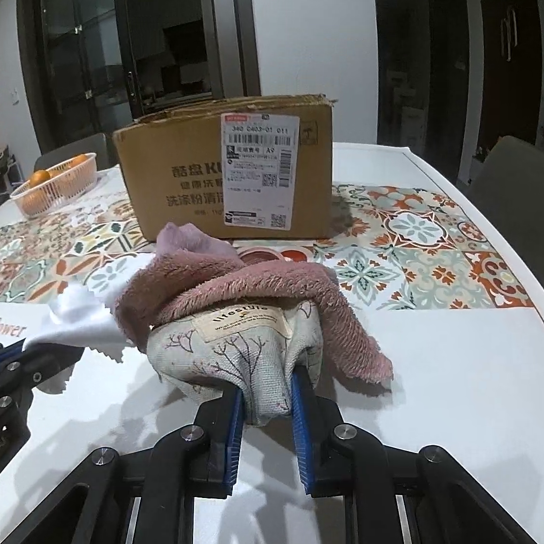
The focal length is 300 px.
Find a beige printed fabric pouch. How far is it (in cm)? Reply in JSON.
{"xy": [243, 351], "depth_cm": 11.6}
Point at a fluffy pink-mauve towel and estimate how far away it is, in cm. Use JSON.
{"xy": [243, 278], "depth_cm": 13.6}
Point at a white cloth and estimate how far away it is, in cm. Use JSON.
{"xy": [78, 317], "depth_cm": 13.2}
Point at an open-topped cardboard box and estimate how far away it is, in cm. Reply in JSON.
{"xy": [228, 172], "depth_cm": 28.1}
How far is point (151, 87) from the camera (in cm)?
297.3
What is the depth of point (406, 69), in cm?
244.5
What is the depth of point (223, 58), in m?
1.237
